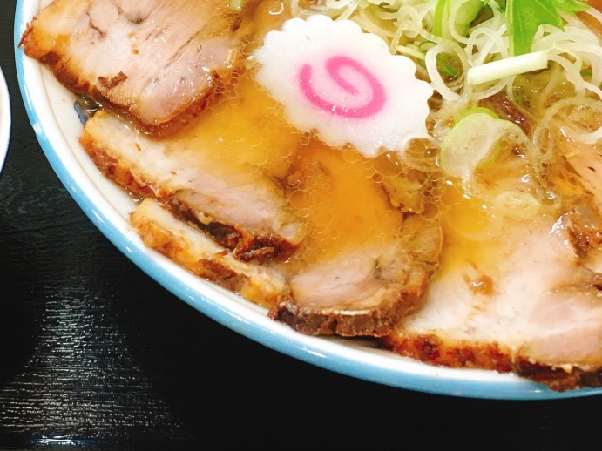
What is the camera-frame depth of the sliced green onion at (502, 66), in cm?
23.9
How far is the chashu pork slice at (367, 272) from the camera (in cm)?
21.2
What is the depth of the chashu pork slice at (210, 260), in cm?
21.6
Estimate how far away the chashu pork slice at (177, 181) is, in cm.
22.8
